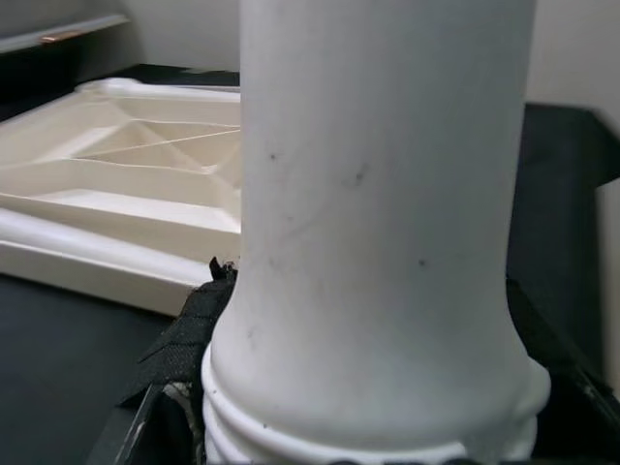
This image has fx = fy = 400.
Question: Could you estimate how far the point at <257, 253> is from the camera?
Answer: about 65mm

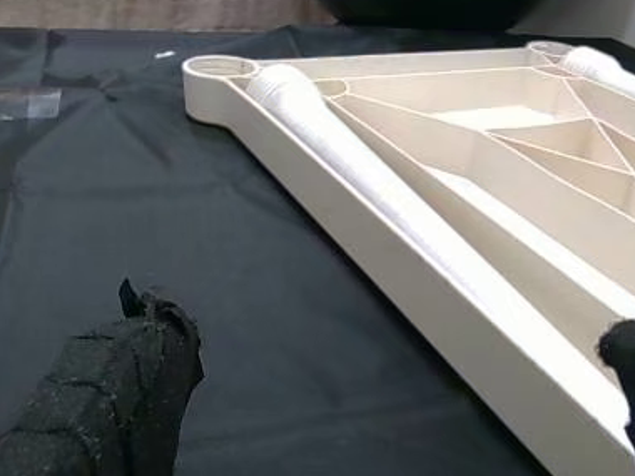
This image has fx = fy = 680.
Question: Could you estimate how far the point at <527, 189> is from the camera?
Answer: about 364mm

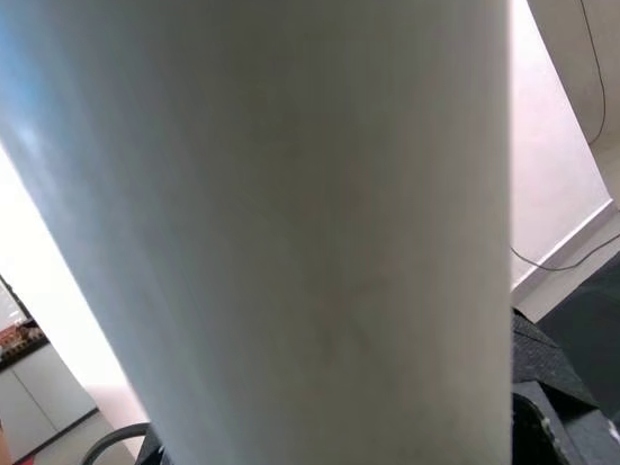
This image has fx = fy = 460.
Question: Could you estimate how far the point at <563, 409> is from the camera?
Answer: about 65mm

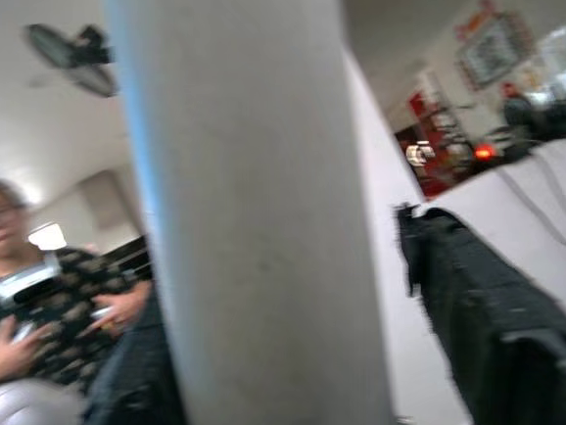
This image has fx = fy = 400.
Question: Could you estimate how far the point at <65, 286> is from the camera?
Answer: about 1047mm

